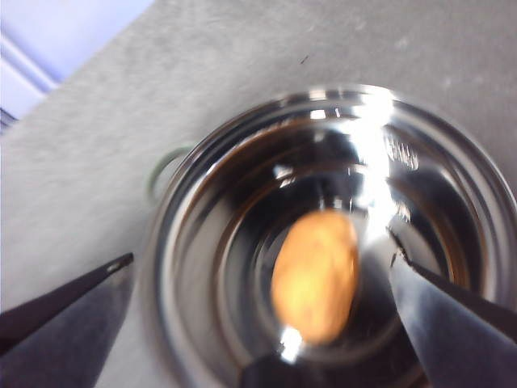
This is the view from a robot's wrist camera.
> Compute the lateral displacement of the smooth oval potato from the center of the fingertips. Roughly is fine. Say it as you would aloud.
Thirty-five millimetres right
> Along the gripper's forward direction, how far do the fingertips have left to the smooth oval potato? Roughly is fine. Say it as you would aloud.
Ninety-five millimetres
